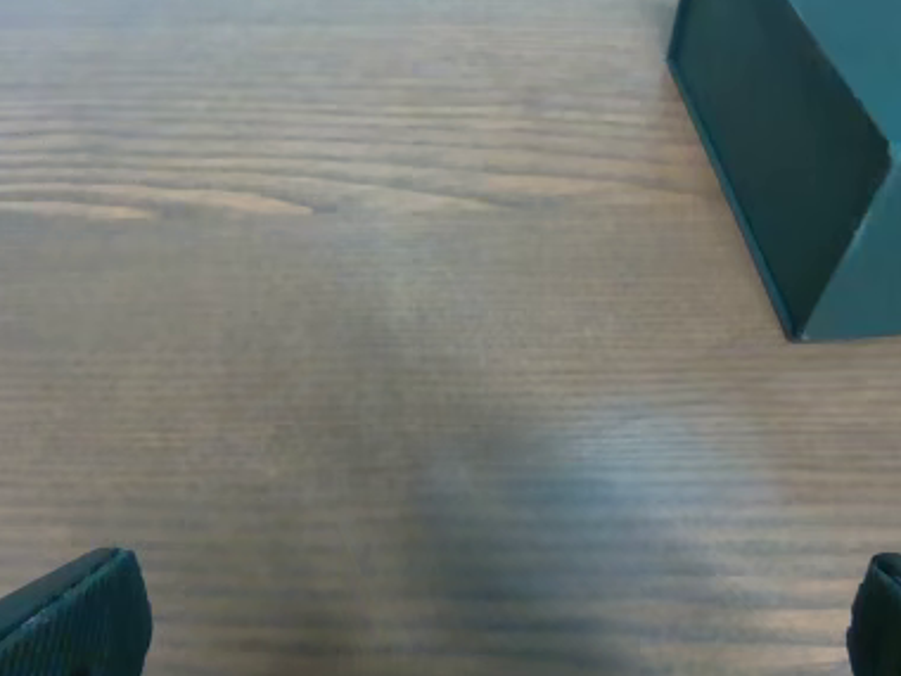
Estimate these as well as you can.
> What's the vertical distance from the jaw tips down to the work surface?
About 118 millimeters.
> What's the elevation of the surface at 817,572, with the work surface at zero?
About 0 millimeters.
